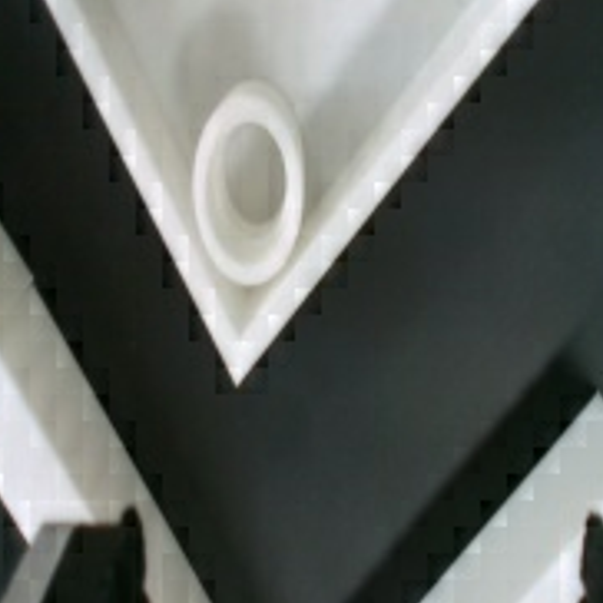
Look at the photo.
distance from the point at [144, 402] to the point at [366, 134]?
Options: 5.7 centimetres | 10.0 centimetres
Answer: 10.0 centimetres
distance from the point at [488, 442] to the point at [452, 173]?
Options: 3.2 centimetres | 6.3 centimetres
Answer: 6.3 centimetres
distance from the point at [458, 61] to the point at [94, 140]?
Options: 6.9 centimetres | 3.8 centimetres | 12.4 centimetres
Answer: 12.4 centimetres
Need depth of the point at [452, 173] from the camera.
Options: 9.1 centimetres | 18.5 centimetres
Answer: 18.5 centimetres
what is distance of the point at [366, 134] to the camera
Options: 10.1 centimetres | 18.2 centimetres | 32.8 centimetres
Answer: 18.2 centimetres
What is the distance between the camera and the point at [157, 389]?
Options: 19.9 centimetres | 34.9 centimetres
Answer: 19.9 centimetres
